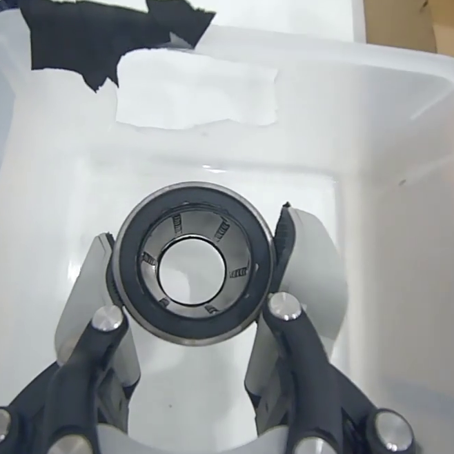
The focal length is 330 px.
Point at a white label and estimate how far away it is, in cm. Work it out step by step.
Position in the image: (198, 94)
Edge pixels: (119, 87), (274, 95)
Span in the image = √((274 - 119)² + (95 - 87)²) = 155 px
Physical span ≈ 6.9 cm
Distance = focal length × physical span / span in the image = 330 × 6.9 / 155 = 14.7 cm
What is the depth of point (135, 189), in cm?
20.5
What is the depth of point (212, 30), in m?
0.117
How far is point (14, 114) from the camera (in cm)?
12.9
